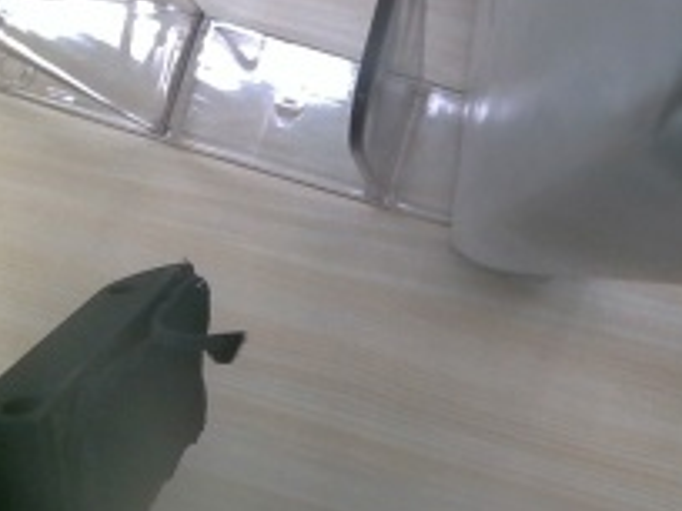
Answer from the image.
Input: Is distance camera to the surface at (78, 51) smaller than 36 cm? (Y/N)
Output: Y
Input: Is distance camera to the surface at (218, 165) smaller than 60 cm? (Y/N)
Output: Y
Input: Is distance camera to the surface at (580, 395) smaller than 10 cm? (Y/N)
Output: N
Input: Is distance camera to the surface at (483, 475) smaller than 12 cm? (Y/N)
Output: N
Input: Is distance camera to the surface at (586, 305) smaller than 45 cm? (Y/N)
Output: Y
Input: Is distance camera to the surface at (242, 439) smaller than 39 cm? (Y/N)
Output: Y
